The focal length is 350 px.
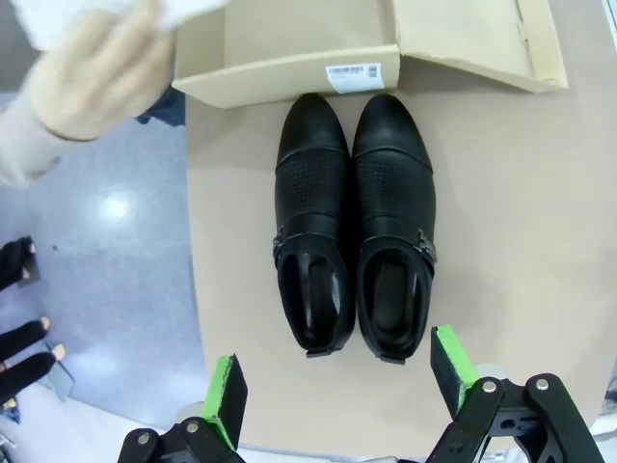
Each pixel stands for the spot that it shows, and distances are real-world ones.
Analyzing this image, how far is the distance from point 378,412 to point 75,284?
1.866m

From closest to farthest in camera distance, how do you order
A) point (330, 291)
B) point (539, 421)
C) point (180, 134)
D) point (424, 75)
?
point (539, 421), point (330, 291), point (424, 75), point (180, 134)

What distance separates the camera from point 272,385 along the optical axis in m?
0.452

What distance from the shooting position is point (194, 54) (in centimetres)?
33.2

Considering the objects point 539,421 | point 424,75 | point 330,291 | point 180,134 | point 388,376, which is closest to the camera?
point 539,421

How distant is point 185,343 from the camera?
5.022ft

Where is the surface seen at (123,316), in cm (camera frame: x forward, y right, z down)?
(159.6, -96.0, 40.6)

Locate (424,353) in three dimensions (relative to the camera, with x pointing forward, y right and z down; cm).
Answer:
(40.5, 14.2, 14.4)

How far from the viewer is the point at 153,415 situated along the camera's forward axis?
1.662 metres

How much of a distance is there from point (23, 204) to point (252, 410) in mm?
2174

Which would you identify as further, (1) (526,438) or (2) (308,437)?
(2) (308,437)

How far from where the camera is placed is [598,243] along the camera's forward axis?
34.1cm

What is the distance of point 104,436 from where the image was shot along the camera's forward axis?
1.788m

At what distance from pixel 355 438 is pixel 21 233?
92.34 inches

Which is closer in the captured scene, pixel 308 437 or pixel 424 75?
pixel 424 75

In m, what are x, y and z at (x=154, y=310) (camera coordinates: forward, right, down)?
(1.542, -0.746, 0.345)

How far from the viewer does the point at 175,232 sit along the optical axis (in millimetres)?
1455

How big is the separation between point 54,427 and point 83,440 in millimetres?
390

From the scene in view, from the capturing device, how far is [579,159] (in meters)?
0.334

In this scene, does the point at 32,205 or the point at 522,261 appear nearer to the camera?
the point at 522,261

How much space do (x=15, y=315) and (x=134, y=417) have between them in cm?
123.2

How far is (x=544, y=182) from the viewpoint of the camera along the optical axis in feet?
1.146

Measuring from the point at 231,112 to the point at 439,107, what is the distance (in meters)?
0.250
